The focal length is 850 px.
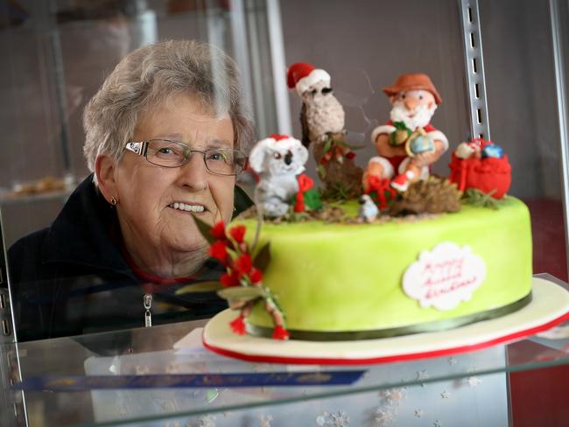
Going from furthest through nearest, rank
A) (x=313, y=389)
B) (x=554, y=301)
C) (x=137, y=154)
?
(x=137, y=154)
(x=554, y=301)
(x=313, y=389)

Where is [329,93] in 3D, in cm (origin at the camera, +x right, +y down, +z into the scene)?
(6, -15, 108)

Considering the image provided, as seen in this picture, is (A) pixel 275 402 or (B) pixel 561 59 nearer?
(A) pixel 275 402

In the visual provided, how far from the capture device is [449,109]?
4.58ft

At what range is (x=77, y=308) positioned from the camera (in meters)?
1.42

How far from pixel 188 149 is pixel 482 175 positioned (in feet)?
1.69

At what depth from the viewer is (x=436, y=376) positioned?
3.04 ft

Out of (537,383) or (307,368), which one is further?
(537,383)

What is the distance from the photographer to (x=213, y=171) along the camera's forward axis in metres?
1.36

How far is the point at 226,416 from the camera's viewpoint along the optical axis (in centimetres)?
127

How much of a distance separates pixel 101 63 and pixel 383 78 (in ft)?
1.48

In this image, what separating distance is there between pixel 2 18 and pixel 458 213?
2.55 ft

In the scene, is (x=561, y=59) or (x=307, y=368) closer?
(x=307, y=368)

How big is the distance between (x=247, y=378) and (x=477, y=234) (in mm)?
302

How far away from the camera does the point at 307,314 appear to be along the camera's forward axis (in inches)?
37.5

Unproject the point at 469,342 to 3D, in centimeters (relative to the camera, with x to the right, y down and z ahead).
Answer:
(20, 14, 91)

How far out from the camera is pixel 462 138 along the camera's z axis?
1.40 m

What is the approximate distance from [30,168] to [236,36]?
39 cm

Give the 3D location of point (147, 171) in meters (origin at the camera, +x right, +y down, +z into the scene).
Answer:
(-0.22, -0.07, 1.35)

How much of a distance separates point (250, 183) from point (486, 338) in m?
0.55

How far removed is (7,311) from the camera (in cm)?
130

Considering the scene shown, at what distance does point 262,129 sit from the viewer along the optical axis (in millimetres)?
1374

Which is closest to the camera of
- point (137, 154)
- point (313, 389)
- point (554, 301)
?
point (313, 389)
